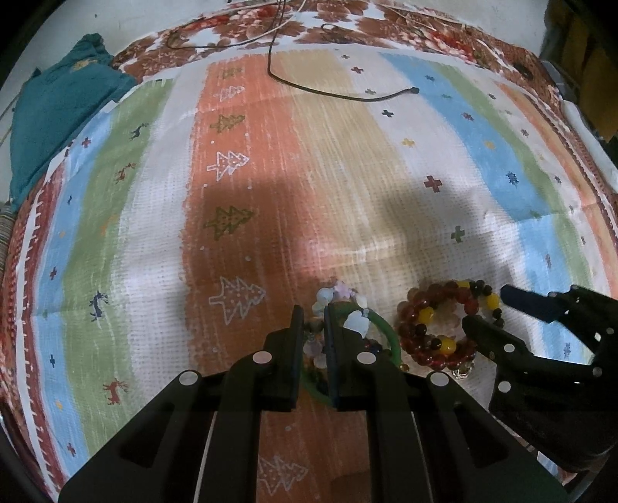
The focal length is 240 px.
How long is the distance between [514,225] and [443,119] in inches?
6.63

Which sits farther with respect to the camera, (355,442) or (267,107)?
(267,107)

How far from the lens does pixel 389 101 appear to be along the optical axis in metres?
0.26

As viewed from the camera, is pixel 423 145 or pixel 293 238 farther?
pixel 423 145

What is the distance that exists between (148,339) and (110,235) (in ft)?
0.39

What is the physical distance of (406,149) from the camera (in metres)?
0.22

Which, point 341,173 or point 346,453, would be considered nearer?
point 346,453

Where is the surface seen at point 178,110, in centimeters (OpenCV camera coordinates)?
(-18.6, -20.0, 24.4)

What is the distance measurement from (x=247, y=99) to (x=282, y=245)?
0.21 meters

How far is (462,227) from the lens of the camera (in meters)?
0.19

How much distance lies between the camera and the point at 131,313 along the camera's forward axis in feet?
0.50

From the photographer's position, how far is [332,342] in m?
0.09

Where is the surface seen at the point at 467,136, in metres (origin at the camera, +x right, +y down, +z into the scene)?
(0.206, -0.158, 0.239)

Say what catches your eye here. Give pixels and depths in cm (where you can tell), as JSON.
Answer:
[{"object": "striped cloth", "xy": [347, 185], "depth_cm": 20.3}, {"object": "black cable", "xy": [340, 94]}, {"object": "teal garment", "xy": [58, 115]}]

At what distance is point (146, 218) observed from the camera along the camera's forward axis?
7.21 inches

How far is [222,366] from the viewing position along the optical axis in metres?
0.14

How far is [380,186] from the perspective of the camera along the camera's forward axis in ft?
0.67

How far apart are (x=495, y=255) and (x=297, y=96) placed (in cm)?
28.6
